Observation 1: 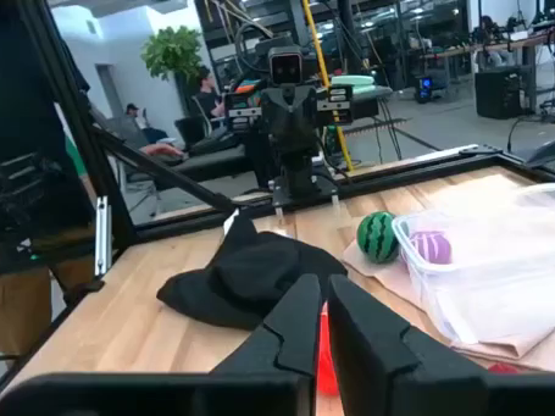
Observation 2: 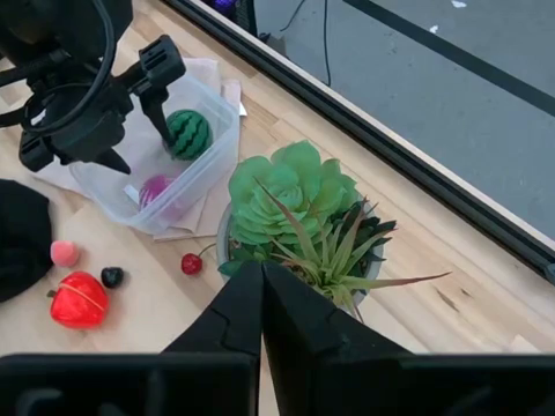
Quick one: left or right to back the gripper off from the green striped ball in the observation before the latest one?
Left
